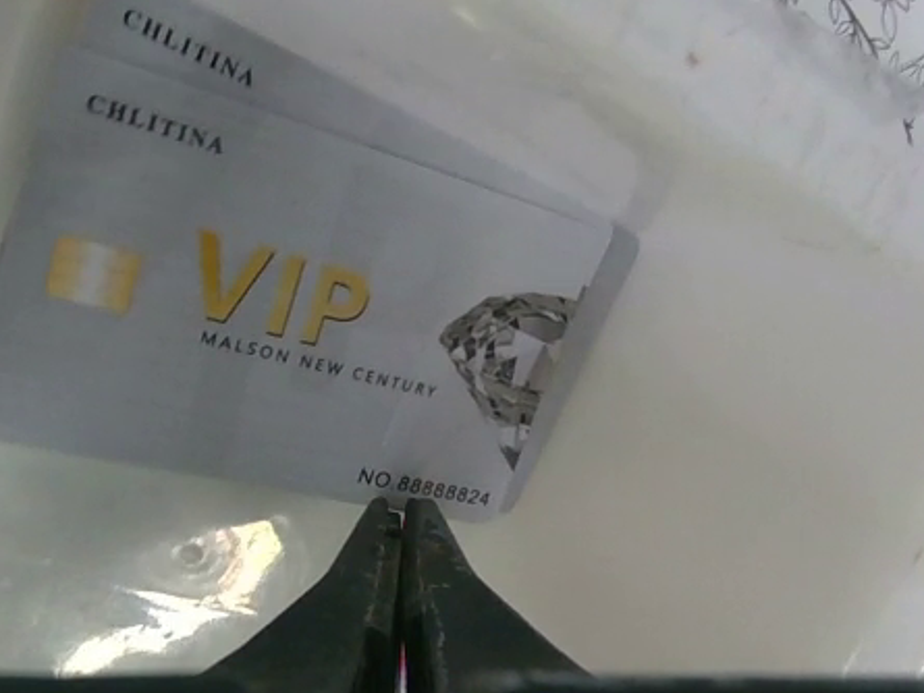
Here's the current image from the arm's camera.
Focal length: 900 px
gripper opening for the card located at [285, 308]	5.4 cm
